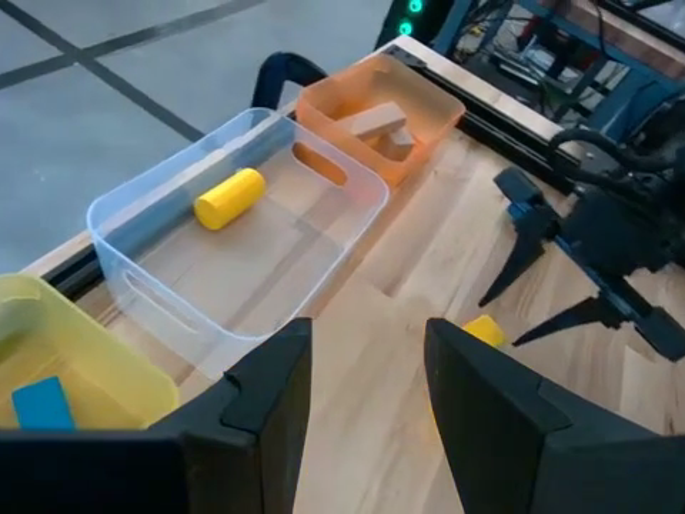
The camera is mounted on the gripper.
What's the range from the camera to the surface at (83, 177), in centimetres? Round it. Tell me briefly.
The depth of the surface at (83, 177) is 149 cm.
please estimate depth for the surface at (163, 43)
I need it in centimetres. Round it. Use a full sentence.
The surface at (163, 43) lies at roughly 214 cm from the camera.
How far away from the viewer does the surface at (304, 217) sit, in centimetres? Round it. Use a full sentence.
The estimated depth of the surface at (304, 217) from the camera is 44 cm.
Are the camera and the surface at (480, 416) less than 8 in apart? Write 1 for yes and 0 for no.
1
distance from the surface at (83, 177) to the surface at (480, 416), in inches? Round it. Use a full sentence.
A straight line from the surface at (83, 177) to the surface at (480, 416) would be 66 in long.
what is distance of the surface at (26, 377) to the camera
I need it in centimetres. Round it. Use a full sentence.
In this image, the depth of the surface at (26, 377) is roughly 28 cm.
